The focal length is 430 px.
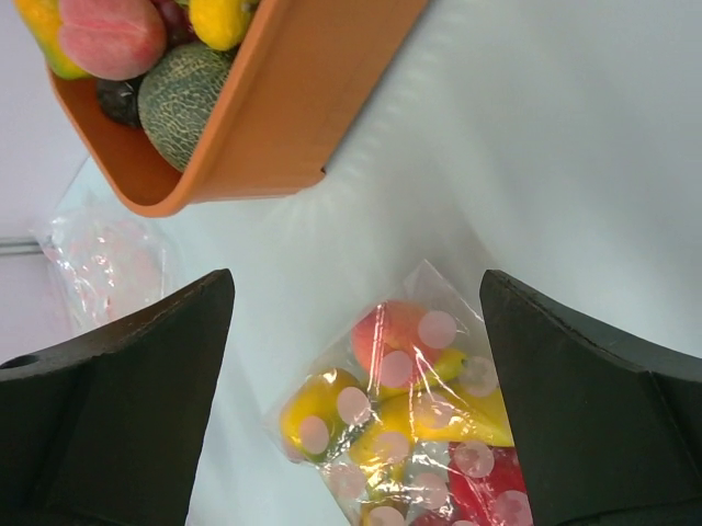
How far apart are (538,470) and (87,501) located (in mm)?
100

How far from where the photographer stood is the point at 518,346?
12.3cm

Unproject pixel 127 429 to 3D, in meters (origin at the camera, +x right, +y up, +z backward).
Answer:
(-0.047, -0.033, -0.088)

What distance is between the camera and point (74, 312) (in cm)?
77.5

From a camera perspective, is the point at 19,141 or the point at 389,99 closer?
the point at 389,99

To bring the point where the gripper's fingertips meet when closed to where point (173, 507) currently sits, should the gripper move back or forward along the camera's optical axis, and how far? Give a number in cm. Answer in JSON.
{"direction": "back", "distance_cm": 4.0}

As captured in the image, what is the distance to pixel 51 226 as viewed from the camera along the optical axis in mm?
712

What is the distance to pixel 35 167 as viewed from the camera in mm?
588

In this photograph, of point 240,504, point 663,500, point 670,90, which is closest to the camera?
point 663,500

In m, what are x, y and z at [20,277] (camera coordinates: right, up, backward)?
(-0.623, -0.019, -0.792)

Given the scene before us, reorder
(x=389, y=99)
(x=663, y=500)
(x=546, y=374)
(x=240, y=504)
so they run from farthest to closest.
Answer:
(x=240, y=504)
(x=389, y=99)
(x=546, y=374)
(x=663, y=500)

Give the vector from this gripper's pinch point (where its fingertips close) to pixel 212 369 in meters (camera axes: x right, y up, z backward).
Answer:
(-0.045, -0.016, 0.011)

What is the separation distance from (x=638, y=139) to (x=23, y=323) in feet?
3.442

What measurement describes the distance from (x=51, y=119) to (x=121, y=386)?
0.596 metres

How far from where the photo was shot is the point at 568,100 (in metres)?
0.261

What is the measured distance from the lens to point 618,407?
0.074 metres

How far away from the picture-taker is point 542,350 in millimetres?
105

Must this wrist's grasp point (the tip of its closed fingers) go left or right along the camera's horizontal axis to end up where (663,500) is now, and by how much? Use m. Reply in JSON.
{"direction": "right", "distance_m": 0.048}

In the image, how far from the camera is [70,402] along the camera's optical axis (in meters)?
0.073

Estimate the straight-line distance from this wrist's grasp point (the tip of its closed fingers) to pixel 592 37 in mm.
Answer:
234

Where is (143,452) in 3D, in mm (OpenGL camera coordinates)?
(-47, -41, -95)

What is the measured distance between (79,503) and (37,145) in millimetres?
641

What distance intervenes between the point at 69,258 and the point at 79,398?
2.695 feet

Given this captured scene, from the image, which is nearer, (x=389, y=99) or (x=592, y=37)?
(x=592, y=37)

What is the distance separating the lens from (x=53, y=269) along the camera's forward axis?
0.810m

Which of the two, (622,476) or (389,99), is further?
(389,99)

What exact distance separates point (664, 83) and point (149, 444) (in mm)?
293
